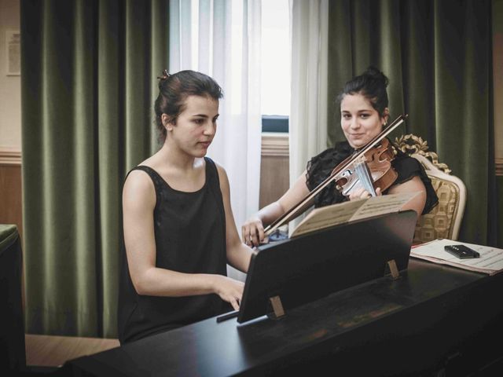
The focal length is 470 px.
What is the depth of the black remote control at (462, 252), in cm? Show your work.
Edges: (447, 252), (478, 252)
True span across the line of sight ≈ 9.3 cm
Apparent span = 478 - 447 = 31 px
Depth = focal length × true span / apparent span = 470 × 9.3 / 31 = 141.0 cm
